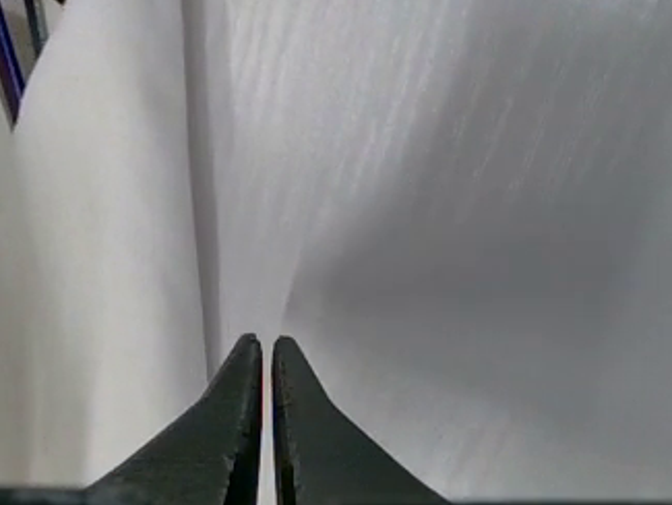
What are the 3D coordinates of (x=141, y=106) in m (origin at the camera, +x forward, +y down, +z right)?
(0.149, -0.027, -0.036)

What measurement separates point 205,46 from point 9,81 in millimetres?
46

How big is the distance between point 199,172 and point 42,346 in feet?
0.221

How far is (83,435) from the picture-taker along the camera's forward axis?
0.625 feet

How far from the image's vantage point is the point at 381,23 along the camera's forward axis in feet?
0.431

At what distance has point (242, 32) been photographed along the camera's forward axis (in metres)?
0.141

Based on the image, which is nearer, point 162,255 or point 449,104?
point 449,104

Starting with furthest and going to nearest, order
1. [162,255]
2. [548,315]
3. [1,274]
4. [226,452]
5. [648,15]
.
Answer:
[1,274] > [162,255] > [548,315] > [648,15] > [226,452]

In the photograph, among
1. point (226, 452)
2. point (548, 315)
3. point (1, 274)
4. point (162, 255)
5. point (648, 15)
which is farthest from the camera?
point (1, 274)

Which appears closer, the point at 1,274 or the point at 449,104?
the point at 449,104

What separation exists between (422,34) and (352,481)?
7.5 centimetres

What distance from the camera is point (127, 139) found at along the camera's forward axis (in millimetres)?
152

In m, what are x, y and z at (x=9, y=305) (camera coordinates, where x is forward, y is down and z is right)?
(0.193, 0.013, -0.080)

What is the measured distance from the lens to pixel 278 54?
0.141 metres

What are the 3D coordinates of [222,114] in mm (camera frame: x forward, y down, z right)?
(149, -25, -21)

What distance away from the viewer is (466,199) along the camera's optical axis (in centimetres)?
13.7

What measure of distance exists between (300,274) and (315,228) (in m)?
0.010

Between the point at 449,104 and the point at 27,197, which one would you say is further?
the point at 27,197

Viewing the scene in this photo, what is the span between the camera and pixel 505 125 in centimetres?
12.9

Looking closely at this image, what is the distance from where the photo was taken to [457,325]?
0.146 meters

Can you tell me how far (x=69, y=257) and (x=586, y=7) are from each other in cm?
11.5

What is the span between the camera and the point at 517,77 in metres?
0.126

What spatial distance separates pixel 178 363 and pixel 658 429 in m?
0.093
